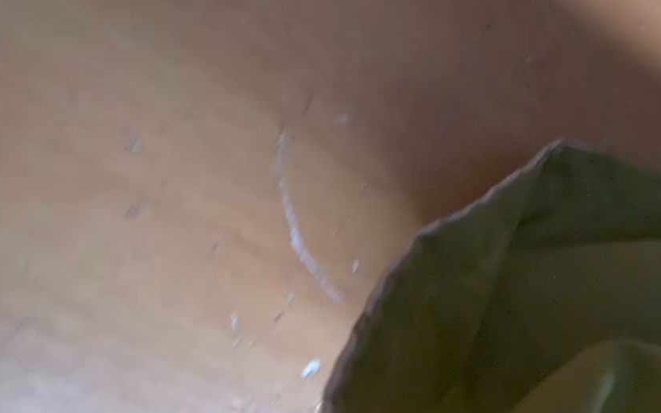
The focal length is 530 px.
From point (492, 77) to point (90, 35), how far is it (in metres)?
0.145

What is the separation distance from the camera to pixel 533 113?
0.756 feet

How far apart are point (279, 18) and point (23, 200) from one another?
0.323 ft

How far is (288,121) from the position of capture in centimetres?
21.9

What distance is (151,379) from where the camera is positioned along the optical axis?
0.218 metres

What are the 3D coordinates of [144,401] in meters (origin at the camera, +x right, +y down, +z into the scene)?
(-0.059, 0.063, 0.218)

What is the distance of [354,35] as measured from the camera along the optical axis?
0.221m

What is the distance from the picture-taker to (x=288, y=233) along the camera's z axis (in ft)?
0.725

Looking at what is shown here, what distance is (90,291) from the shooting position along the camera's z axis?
0.215 meters

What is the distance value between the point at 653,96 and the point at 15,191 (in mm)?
261

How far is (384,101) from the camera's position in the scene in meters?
0.223

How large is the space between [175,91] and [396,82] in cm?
7.9

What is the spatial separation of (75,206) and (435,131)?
0.127m

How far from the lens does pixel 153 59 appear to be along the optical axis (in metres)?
0.214

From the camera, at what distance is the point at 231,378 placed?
0.221 meters

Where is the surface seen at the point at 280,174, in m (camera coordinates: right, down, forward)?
(-0.016, -0.011, 0.220)

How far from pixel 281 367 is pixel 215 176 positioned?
71 mm

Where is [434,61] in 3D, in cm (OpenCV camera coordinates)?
(4.5, -5.8, 22.5)
